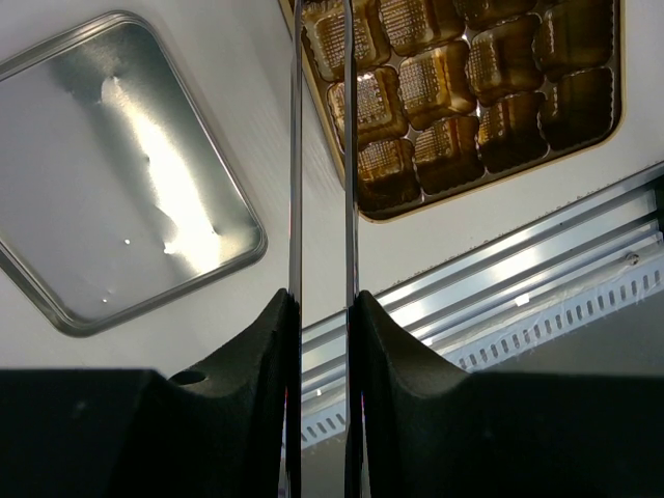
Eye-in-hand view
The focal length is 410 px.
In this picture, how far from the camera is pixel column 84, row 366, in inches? Roughly 13.7 in from the viewpoint.
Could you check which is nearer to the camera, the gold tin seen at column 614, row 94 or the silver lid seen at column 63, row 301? The gold tin is nearer the lens.
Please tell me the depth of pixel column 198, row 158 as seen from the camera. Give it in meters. It's roughly 0.289 m from the lens.
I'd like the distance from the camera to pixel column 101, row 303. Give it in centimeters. 32.7 cm from the camera.
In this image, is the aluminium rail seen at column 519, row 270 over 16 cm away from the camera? yes
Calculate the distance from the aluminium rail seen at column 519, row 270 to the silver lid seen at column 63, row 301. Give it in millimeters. About 384 mm, straight-line.
